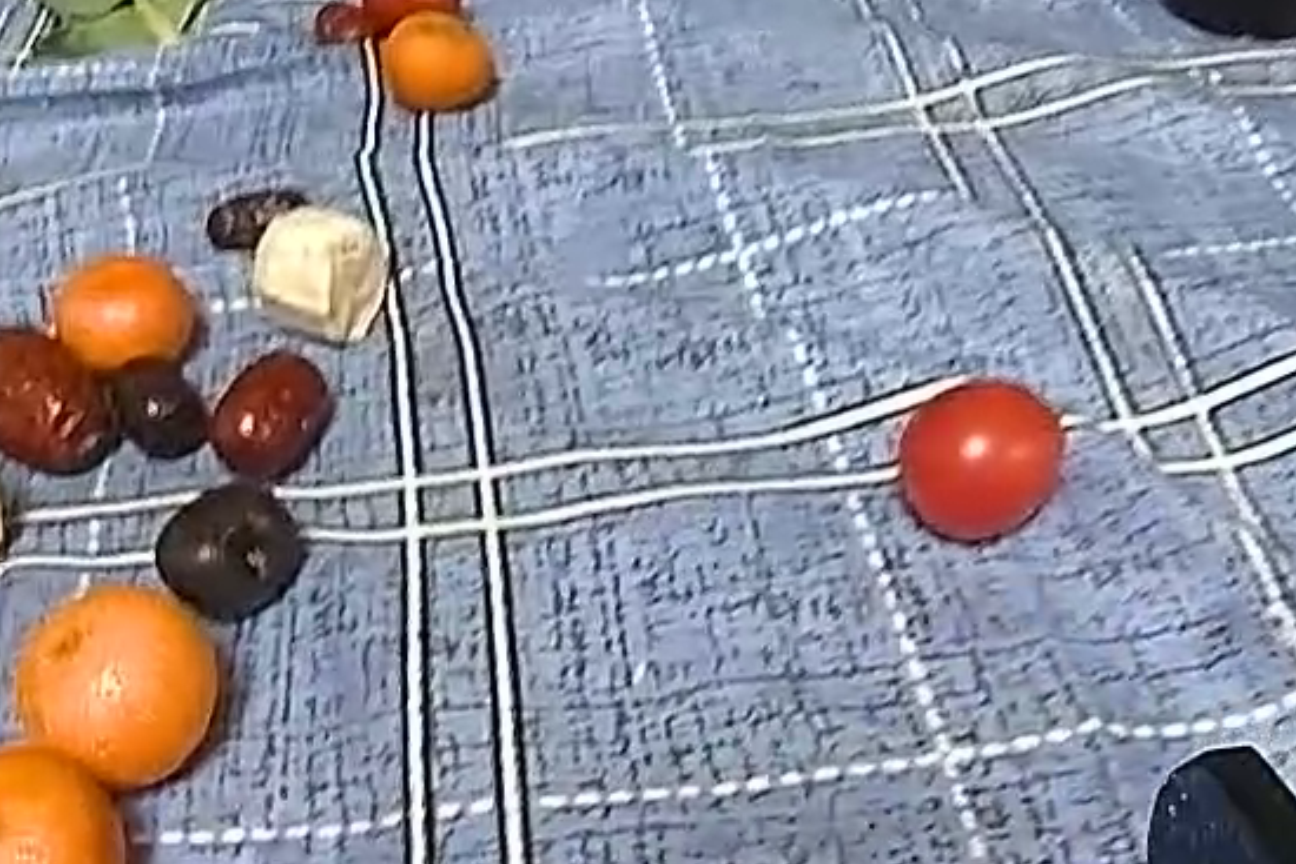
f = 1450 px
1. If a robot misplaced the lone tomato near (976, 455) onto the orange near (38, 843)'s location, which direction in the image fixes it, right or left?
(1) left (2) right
(2) right
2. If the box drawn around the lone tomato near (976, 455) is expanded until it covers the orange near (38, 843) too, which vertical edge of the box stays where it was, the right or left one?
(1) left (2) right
(2) right
